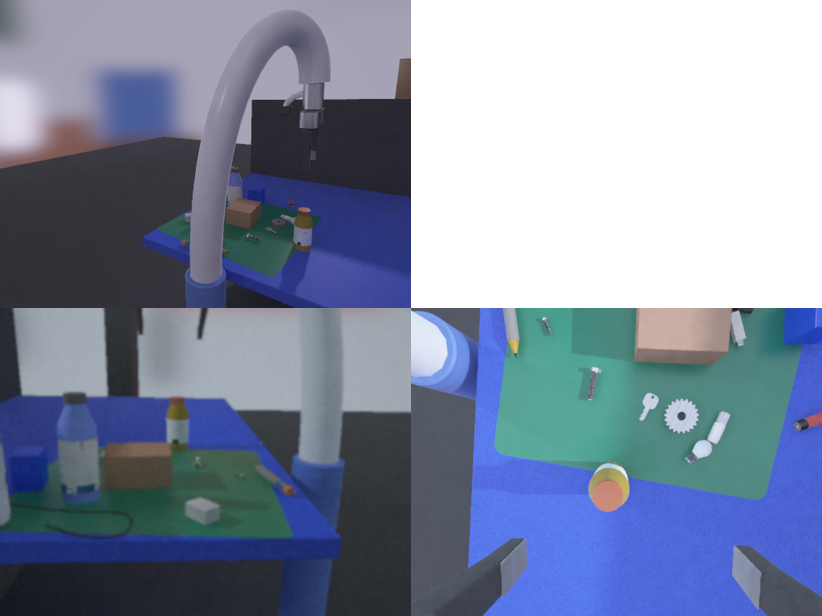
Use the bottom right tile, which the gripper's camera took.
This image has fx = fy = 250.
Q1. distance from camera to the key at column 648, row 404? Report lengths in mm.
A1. Roughly 336 mm

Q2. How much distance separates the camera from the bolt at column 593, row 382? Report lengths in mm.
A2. Roughly 327 mm

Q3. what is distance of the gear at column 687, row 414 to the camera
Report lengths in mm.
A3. Roughly 326 mm

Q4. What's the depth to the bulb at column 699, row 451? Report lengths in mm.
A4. Roughly 326 mm

